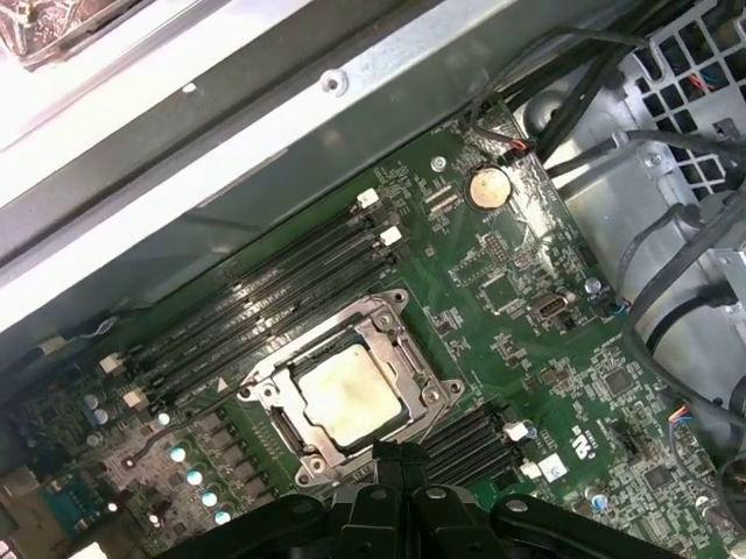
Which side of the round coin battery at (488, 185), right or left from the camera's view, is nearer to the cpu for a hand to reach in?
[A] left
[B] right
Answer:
A
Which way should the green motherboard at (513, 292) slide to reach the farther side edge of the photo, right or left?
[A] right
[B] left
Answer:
B
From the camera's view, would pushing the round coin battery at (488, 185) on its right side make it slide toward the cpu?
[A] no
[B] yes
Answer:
B
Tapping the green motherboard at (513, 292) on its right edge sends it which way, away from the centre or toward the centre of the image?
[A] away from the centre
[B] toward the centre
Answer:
B
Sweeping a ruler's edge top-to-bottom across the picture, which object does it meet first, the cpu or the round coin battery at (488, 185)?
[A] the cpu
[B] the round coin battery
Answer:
B
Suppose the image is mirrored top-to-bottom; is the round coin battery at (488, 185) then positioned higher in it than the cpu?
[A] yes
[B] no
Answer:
B
